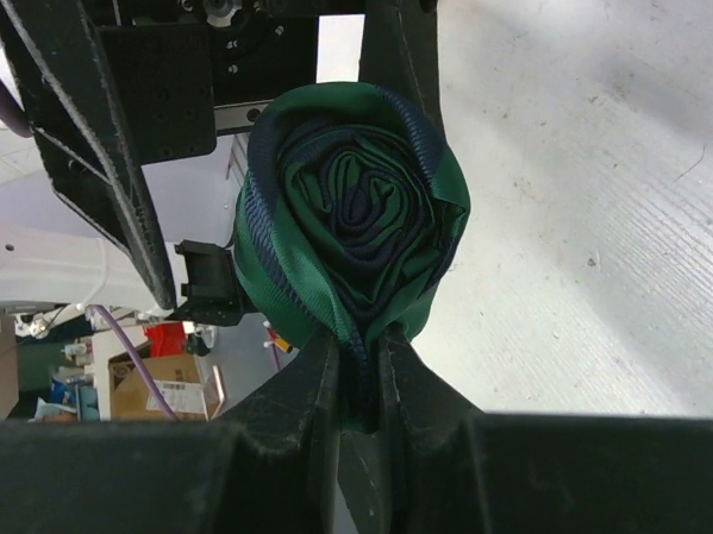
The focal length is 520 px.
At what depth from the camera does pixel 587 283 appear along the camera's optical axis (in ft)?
0.909

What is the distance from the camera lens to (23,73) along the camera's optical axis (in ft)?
0.504

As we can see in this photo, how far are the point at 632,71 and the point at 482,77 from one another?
108mm

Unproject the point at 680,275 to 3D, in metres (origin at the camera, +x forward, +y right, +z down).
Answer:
(0.233, 0.150, 0.004)

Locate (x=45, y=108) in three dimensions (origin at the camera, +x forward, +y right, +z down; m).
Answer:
(0.159, -0.095, -0.049)

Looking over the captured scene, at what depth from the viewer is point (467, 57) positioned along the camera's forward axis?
0.347 m

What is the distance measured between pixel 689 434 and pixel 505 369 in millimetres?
317

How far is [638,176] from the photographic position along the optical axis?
9.74 inches

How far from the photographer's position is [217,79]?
19.9cm

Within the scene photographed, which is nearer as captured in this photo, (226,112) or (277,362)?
(226,112)

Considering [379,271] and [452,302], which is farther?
[452,302]

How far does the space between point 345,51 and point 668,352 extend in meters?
0.372

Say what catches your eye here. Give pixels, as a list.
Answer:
- tie (351, 220)

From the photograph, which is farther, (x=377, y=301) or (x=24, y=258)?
(x=24, y=258)

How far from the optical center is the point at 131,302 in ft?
1.658

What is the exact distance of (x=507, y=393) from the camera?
0.333 m

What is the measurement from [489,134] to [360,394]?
0.835 ft

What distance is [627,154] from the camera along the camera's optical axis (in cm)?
25.2
